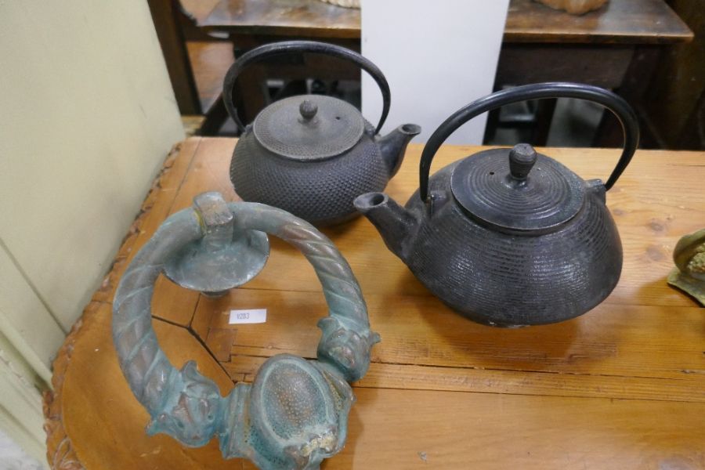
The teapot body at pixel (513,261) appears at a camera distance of fifty-one centimetres.
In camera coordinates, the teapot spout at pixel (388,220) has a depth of fifty-five centimetres.
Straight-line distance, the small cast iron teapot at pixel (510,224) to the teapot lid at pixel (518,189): three centimetres.
